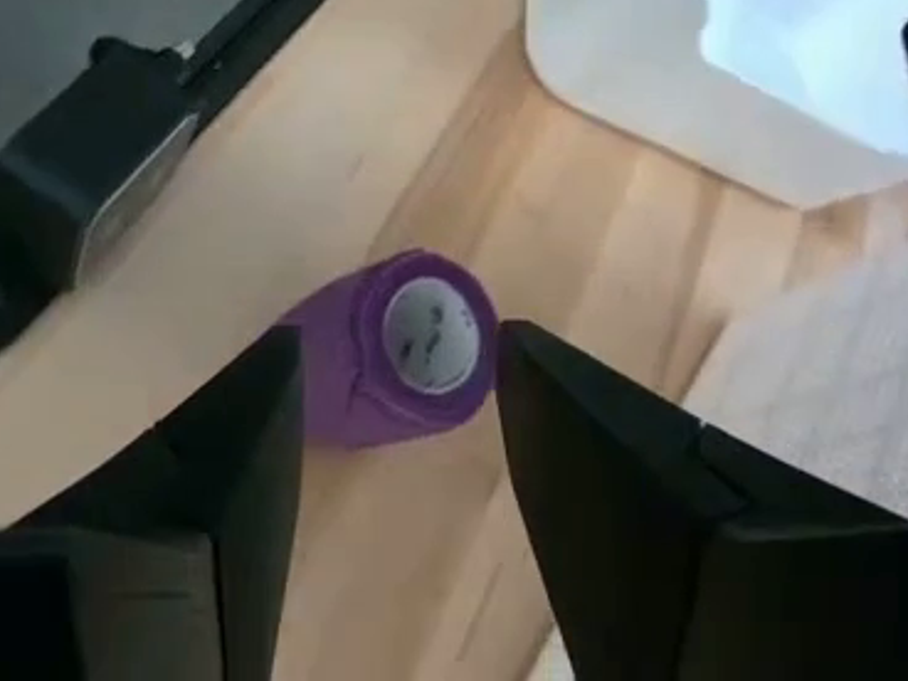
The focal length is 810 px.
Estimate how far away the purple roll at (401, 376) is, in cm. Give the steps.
Actual size ≈ 4.2 cm
Edges: (377, 265), (414, 436)
Size in the image = √((414 − 377)² + (436 − 265)²) = 175 px
Depth = focal length × actual size / size in the image = 810 × 4.2 / 175 = 19.4 cm
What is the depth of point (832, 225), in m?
0.389
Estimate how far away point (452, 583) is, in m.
0.235
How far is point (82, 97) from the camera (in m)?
0.177
